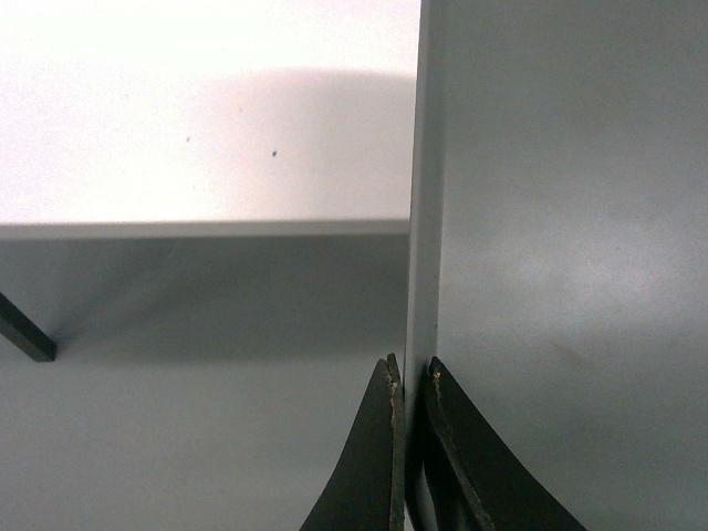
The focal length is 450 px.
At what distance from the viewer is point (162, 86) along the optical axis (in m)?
0.28

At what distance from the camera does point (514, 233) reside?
115 mm

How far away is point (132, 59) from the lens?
11.22 inches

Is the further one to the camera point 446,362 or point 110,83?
point 110,83

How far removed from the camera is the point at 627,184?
0.12m

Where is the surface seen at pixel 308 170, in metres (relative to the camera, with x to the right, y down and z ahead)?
(-0.034, -0.062, 0.265)

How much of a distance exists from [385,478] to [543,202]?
0.272ft

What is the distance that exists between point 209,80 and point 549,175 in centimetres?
24.1

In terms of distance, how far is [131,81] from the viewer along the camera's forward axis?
278 mm

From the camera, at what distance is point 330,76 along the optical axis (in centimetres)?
29.1

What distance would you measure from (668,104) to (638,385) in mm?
78

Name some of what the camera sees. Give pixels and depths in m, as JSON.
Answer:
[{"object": "tray", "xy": [564, 221], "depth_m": 0.115}]

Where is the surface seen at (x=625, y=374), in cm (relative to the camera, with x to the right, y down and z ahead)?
(6.2, 2.4, 10.6)

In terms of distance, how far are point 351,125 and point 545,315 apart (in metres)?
0.21

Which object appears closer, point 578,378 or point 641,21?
point 578,378

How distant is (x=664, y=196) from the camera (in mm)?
117

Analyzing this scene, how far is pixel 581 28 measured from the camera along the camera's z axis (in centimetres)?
12.8
